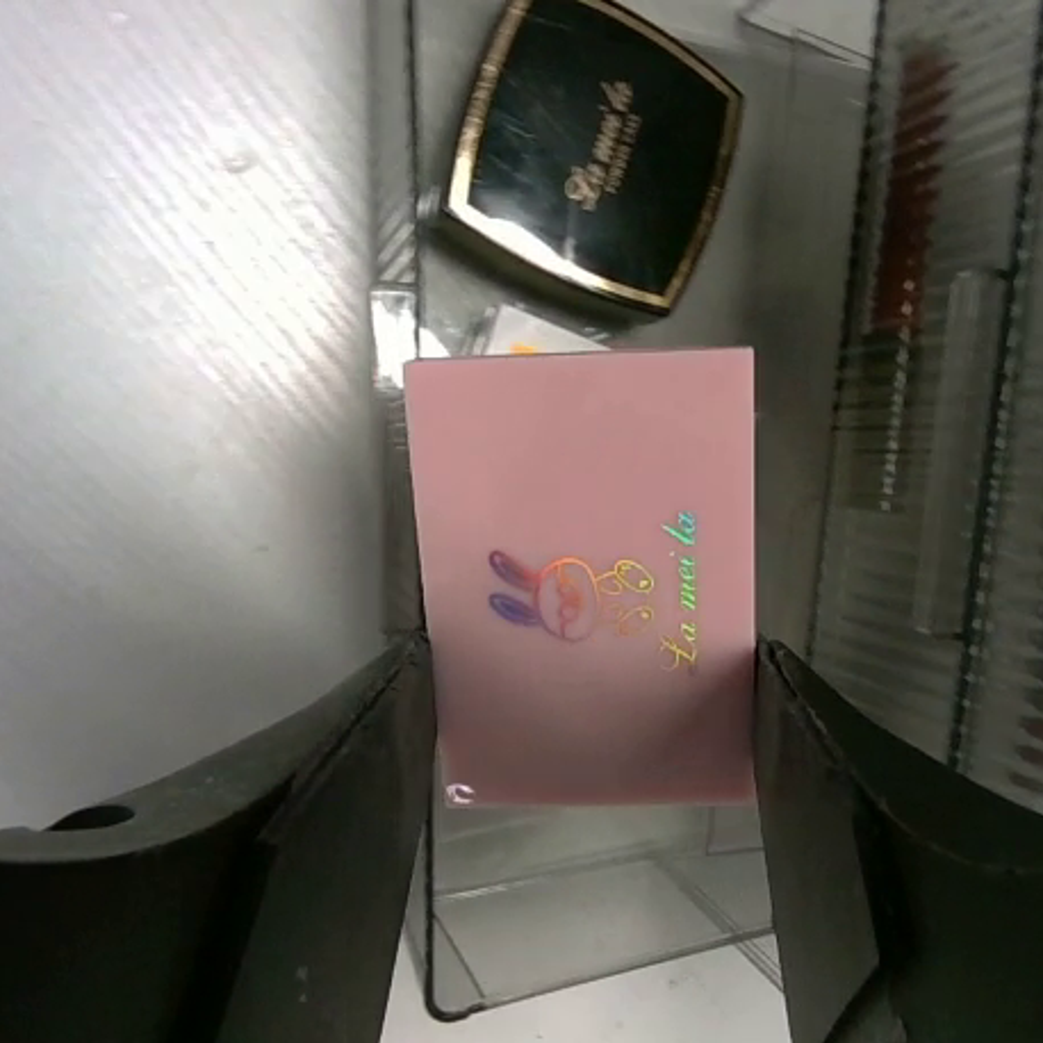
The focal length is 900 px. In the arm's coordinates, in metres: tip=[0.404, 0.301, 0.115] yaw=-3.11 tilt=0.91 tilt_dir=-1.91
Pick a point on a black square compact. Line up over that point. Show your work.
Black square compact: pixel (600, 130)
Spot straight below the gripper: (596, 659)
Offset right in the image ≈ 0.028 m
Offset up in the image ≈ 0.114 m
Image right, in the arm's axes = (cos(yaw), sin(yaw)) = (cos(-3.11), sin(-3.11)) = (-1.000, -0.032)
Image up, in the arm's axes = (-sin(yaw), cos(yaw)) = (0.032, -1.000)
Move = offset right × image right + offset up × image up = 0.028 × (-1.000, -0.032) + 0.114 × (0.032, -1.000) = (-0.024, -0.115) m
Target = tip + move = (0.404, 0.301) + (-0.024, -0.115) = (0.380, 0.186) m
Length of the move = √((-0.024)² + (-0.115)²) = 0.117 m
Lined up before the move (within 0.02 m)? 0.117 ≥ 0.02, so no
